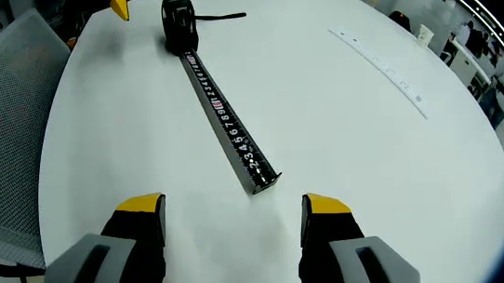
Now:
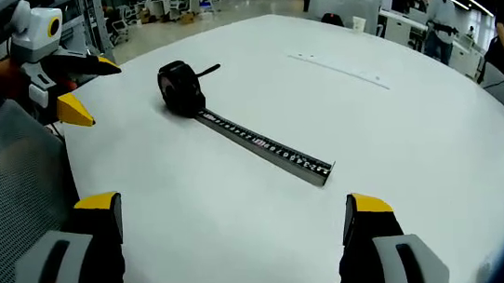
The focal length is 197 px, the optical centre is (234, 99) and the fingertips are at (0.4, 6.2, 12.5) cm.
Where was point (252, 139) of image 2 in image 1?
[213, 97]
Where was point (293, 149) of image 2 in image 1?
[246, 130]
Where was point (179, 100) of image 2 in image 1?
[172, 33]
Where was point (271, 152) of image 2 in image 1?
[220, 121]
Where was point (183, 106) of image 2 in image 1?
[171, 41]
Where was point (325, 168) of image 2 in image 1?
[266, 175]
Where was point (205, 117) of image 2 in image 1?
[187, 59]
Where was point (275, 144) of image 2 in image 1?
[231, 114]
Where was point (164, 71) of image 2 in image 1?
[165, 1]
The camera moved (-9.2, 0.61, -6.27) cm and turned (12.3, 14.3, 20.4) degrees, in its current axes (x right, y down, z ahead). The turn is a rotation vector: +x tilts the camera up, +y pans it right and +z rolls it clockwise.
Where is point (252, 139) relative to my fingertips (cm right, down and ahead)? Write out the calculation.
In image 1: (213, 97)
Lens distortion: small
Without the rotation = (213, 97) rotated by (-12.3, -14.3, -20.4) degrees = (169, 158)
Disparity in x = 169 - 252 = -83 px
Pixels from centre = 169 - 234 = -65 px
Depth = (focal length * move right - pixels from centre * move ahead) / disparity = (197 * (-9.2) - (-65) * (-6.27)) / (-83) = (-1812.4 - 407.55) / (-83) = -2219.95 / (-83) = 26.7 cm
Right of the camera = (x - centre x) * depth / focal length = (252 - 234) * 26.7 / 197 = 2.4 cm
Down from the camera = (y - centre y) * depth / focal length = (139 - 99) * 26.7 / 197 = 5.4 cm
Offset = (right, down, depth) - fingertips = (2.4, 5.4, 26.7) - (0.4, 6.2, 12.5) = (2.0, -0.8, 14.2) cm
Would closing now pinch that exact spot? no
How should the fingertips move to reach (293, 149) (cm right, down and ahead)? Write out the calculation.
In image 1: (246, 130)
Lens distortion: small
Without the rotation = (246, 130) rotated by (-12.3, -14.3, -20.4) degrees = (215, 178)
Disparity in x = 215 - 293 = -78 px
Pixels from centre = 215 - 234 = -19 px
Depth = (focal length * move right - pixels from centre * move ahead) / disparity = (197 * (-9.2) - (-19) * (-6.27)) / (-78) = (-1812.4 - 119.13) / (-78) = -1931.53 / (-78) = 24.8 cm
Right of the camera: about 7.8 cm
Down from the camera: about 6.7 cm
Offset = (right, down, depth) - fingertips = (7.8, 6.7, 24.8) - (0.4, 6.2, 12.5) = (7.4, 0.5, 12.3) cm
Would closing now pinch that exact spot? no
